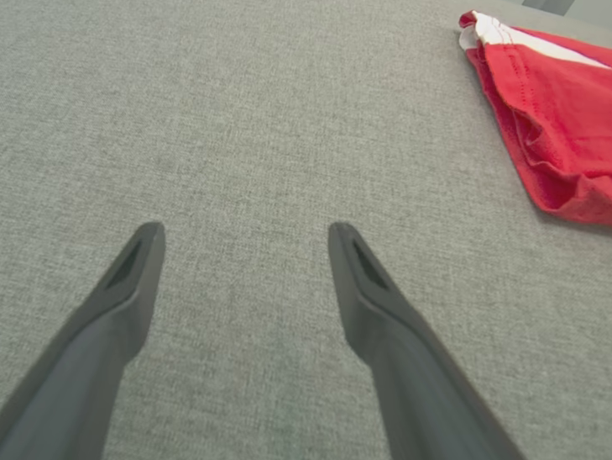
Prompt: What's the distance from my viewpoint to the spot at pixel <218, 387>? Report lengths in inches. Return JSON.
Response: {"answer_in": 4.9}

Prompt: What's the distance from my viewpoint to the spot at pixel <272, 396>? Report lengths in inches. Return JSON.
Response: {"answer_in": 5.0}

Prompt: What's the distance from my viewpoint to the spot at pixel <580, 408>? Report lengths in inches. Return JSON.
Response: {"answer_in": 5.9}

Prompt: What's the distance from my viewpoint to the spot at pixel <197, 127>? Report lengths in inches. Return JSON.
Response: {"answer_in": 7.0}

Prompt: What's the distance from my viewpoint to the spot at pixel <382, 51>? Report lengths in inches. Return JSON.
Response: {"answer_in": 9.9}

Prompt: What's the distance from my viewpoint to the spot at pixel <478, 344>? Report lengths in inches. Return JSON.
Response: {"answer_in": 6.0}

